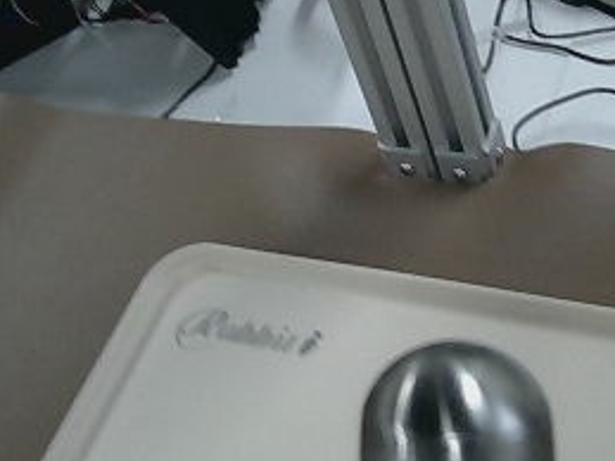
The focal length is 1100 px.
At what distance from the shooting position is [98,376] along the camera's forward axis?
620 mm

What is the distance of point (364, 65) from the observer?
22.93 inches

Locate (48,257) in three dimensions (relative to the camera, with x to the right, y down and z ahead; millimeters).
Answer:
(-162, 17, 701)

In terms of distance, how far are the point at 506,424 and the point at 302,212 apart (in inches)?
21.72

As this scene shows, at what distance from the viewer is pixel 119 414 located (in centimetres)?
60.7

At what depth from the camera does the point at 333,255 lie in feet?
2.06

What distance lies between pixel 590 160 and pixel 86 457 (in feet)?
1.04

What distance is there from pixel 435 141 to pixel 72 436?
0.25m

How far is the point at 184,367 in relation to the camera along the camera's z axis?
0.61 meters

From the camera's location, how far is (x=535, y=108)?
2.616ft

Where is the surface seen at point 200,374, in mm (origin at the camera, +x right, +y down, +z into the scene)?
(-58, 78, 606)

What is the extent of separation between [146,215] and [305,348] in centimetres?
16.1

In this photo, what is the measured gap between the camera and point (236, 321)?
0.62 meters

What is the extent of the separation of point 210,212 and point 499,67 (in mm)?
284

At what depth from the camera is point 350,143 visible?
2.219ft

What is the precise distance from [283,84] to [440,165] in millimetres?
304

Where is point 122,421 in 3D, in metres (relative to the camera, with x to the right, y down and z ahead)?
(-0.099, 0.103, 0.603)

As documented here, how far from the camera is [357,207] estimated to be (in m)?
0.64
